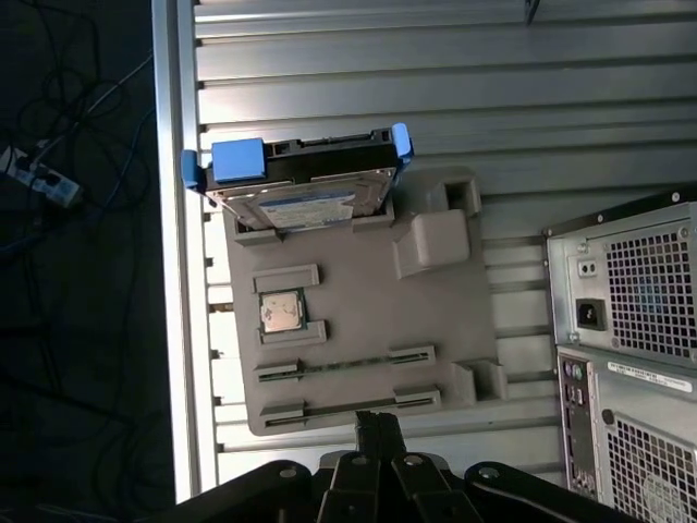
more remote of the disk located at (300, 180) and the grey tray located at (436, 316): grey tray
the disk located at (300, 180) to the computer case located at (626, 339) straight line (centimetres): 25
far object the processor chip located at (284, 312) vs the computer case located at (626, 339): processor chip
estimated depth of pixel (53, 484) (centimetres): 113
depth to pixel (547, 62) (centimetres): 39
